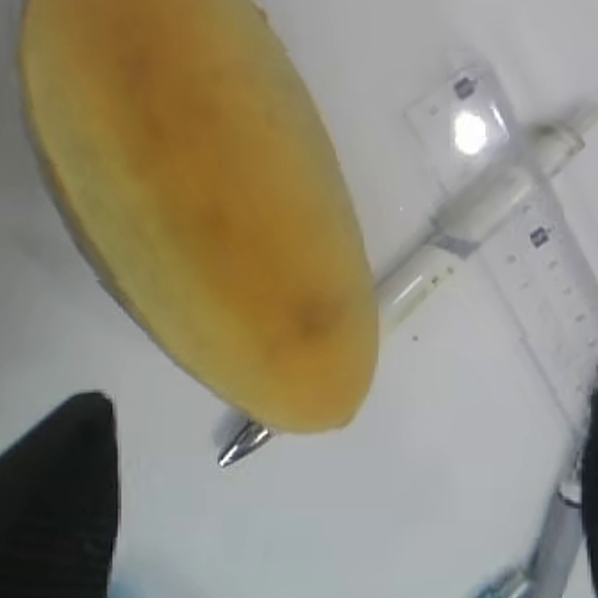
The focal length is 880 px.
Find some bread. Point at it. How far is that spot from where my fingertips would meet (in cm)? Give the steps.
Where the fingertips would meet: pixel (353, 453), depth ≈ 12.0 cm
Bread: pixel (193, 170), depth ≈ 16.8 cm
Forward = object depth − fingertip depth = 16.8 − 12.0 = 4.8 cm
Right of the fingertips ≈ -3.0 cm
Down from the fingertips ≈ -4.2 cm
Total distance = √(forward² + right² + down²) = √(4.8² + (-3.0)² + (-4.2)²) = 7.0 cm
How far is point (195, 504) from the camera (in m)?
0.249
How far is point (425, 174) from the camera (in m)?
0.248
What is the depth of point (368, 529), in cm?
26.8
